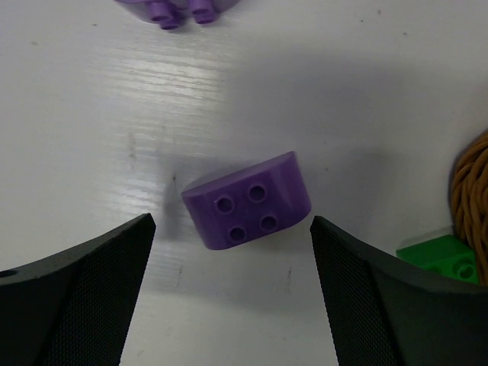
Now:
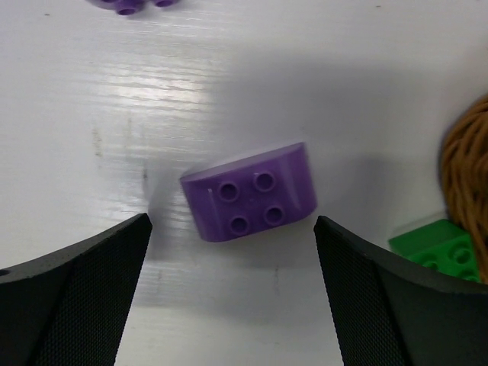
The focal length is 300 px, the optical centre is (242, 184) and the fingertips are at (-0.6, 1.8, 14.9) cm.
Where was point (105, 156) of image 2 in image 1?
[139, 158]
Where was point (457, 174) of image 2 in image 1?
[466, 195]
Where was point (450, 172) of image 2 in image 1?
[460, 193]
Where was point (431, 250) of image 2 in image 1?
[436, 263]
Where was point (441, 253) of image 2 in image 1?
[445, 267]
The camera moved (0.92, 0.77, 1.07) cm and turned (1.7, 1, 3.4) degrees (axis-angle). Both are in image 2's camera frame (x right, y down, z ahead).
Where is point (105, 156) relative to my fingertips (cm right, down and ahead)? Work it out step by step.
Same point in image 1: (139, 158)
Lens distortion: small
Corrected for the turn = (139, 158) rotated by (-1.7, -1, -3.4) degrees = (132, 173)
Parallax in x = 132 − 105 = 27 px
Pixels from centre = 132 − 242 = -110 px
Depth = (focal length × move right − pixels from centre × move ahead) / parallax = (300 × 0.92 − (-110) × 1.07) / 27 = (276 − (-117.7)) / 27 = 393.7 / 27 = 14.6 cm
Right of the camera = (x − centre x) × depth / focal length = (105 − 242) × 14.6 / 300 = -6.7 cm
Down from the camera = (y − centre y) × depth / focal length = (156 − 184) × 14.6 / 300 = -1.4 cm
From the fingertips = (right, down, depth) − fingertips = (-6.7, -1.4, 14.6) − (-0.6, 1.8, 14.9) = (-6.1, -3.2, -0.3) cm
Would the fingertips close on that exact spot? no
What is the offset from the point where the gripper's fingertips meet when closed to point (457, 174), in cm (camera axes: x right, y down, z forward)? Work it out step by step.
Same point in image 1: (466, 195)
Lens distortion: small
Corrected for the turn = (466, 195) rotated by (-1.7, -1, -3.4) degrees = (459, 191)
Parallax in y = 191 − 174 = 17 px
Pixels from centre = 191 − 184 = 7 px
Depth = (focal length × move down − pixels from centre × move ahead) / parallax = (300 × 0.77 − 7 × 1.07) / 17 = (231 − 7.49) / 17 = 223.51 / 17 = 13.1 cm
Right of the camera ≈ 9.5 cm
Down from the camera ≈ -0.5 cm
From the fingertips = (right, down, depth) − fingertips = (9.5, -0.5, 13.1) − (-0.6, 1.8, 14.9) = (10.1, -2.3, -1.8) cm
Would the fingertips close on that exact spot? no
